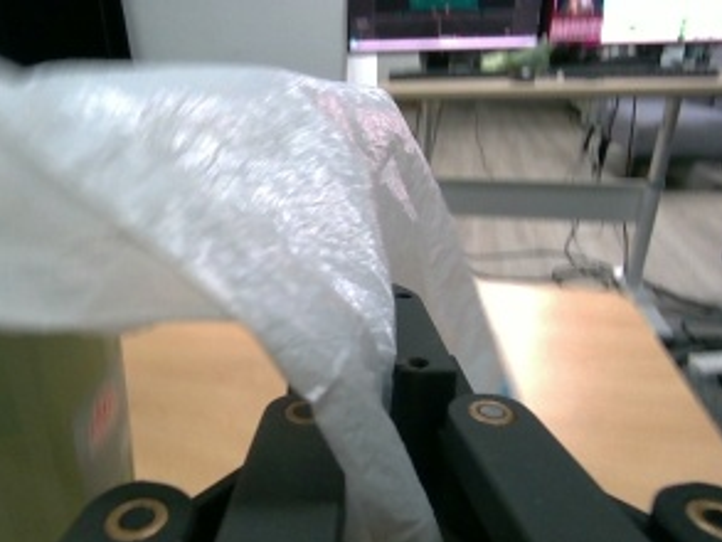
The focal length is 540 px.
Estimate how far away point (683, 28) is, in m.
1.489
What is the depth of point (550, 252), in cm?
224.8
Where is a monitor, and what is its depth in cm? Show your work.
Position in the image: (395, 25)
Opposite edges: (348, 27), (538, 27)
Size in pixels = 538 − 348 = 190 px
Real size ≈ 58.8 cm
Depth = focal length × real size ÷ size in pixels = 540 × 58.8 ÷ 190 = 167.1 cm
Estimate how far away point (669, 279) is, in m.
2.007
